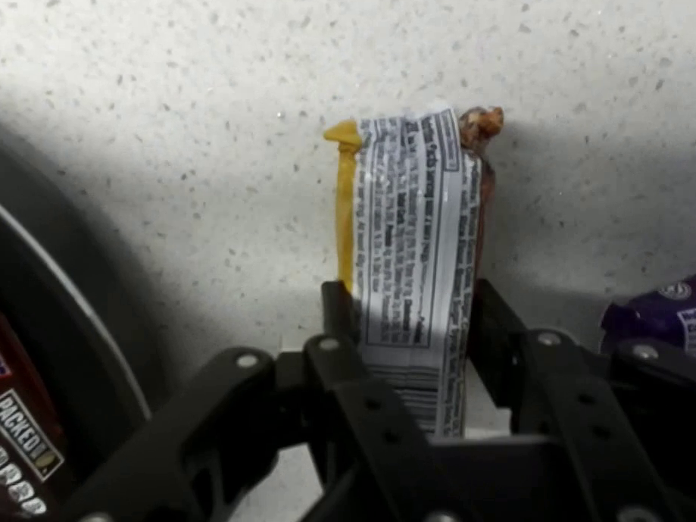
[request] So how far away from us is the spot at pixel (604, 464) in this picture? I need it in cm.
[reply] 8.3 centimeters.
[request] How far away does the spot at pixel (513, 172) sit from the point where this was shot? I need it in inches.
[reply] 7.5 inches.
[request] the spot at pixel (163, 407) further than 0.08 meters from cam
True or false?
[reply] True.
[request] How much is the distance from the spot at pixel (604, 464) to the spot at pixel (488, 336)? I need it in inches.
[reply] 2.7 inches.
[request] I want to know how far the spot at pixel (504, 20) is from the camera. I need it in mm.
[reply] 172 millimeters.
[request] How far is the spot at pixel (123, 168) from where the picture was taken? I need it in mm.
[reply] 184 millimeters.
